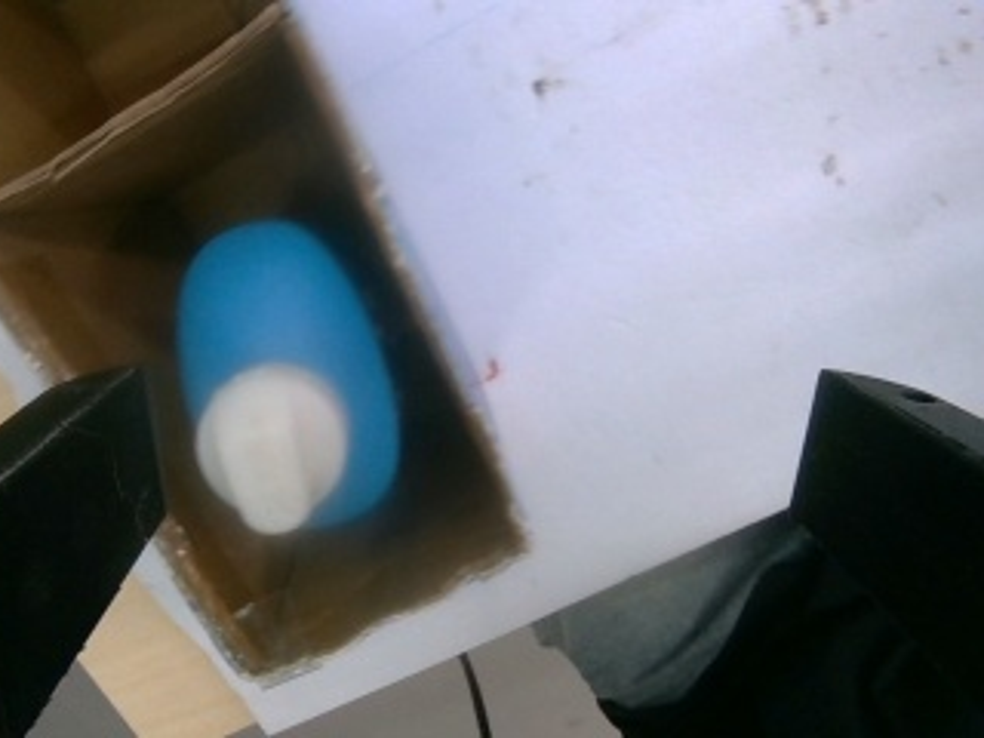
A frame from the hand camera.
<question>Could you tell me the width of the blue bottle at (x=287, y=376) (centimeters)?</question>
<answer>5.1 centimeters.</answer>
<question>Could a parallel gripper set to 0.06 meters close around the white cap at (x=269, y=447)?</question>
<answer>Yes.</answer>
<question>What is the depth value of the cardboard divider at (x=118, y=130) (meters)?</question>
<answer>0.158 meters.</answer>
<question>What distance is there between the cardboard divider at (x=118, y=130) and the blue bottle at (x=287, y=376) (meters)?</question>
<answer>0.073 meters.</answer>
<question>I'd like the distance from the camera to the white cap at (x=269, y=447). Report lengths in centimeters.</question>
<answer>13.8 centimeters.</answer>
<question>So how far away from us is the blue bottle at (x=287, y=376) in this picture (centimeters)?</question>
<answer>14.9 centimeters.</answer>
